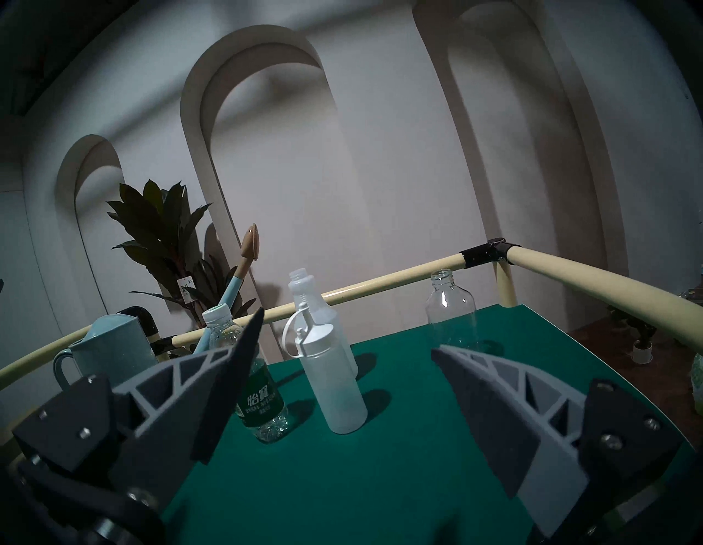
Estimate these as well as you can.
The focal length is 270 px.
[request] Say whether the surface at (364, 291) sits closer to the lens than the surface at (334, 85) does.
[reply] yes
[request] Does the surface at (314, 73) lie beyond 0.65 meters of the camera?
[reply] yes
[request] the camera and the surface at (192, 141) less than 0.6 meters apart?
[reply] no
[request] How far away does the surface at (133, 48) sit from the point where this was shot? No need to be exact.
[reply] The camera is 1.2 meters from the surface at (133, 48).
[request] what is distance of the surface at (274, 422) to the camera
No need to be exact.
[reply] It's about 0.3 meters away.
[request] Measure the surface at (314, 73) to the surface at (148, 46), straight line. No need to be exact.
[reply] Estimated: 1.1 meters.
